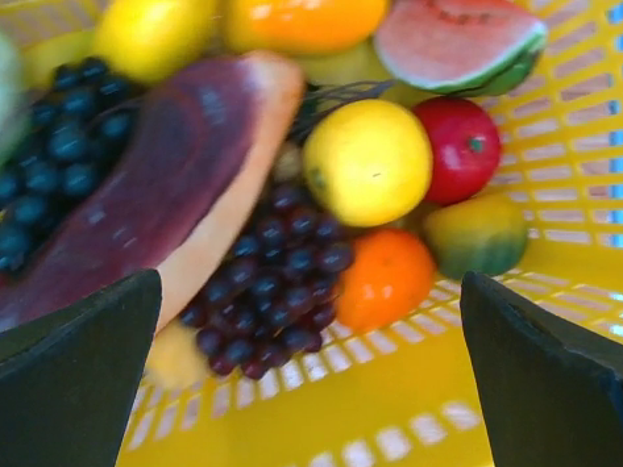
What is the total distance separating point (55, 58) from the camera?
1.138 feet

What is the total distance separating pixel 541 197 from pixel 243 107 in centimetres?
21.2

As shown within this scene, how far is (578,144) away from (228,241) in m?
0.22

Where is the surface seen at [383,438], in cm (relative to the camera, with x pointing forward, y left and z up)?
(21.7, -3.1, -8.6)

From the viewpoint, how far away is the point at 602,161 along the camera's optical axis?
0.29m

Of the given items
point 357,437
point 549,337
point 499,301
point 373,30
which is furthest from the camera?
point 373,30

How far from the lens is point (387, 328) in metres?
0.34

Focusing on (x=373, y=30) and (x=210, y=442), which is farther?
(x=373, y=30)

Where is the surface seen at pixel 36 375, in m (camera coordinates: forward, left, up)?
(0.090, 0.047, -0.024)

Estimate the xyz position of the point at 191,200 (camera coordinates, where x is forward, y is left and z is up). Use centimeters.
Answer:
(29.2, 6.7, 1.9)

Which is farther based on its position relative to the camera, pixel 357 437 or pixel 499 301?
pixel 357 437

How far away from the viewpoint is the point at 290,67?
305mm

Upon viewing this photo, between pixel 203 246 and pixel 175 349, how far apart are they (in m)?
0.07

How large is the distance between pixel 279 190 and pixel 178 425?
0.477 ft

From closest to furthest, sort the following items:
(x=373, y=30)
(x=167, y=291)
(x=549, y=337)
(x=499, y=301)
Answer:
1. (x=549, y=337)
2. (x=499, y=301)
3. (x=167, y=291)
4. (x=373, y=30)

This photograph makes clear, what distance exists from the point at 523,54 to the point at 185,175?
0.21 m

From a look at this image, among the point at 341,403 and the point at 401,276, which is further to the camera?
the point at 401,276

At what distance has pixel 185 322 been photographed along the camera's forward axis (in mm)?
306

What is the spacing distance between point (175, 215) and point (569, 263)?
0.824ft

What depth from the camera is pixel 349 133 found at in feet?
1.00

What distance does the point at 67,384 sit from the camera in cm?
10.1

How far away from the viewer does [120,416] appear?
0.411 feet

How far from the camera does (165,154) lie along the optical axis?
0.28m
